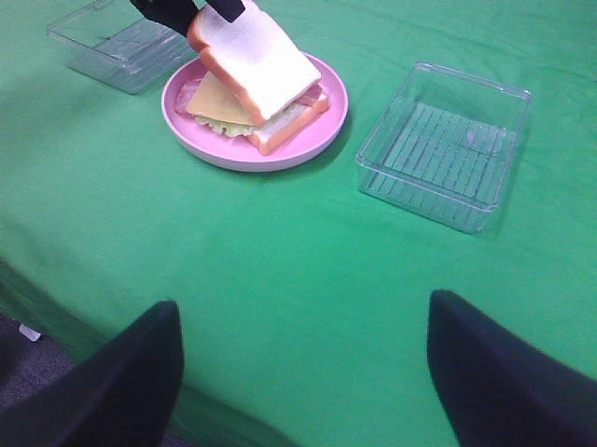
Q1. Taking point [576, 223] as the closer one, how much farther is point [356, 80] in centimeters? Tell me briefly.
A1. Something like 13.6 centimetres.

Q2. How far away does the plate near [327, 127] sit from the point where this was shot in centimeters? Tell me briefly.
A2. Looks like 51.2 centimetres.

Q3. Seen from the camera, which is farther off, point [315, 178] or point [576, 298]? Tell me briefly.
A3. The more distant is point [315, 178].

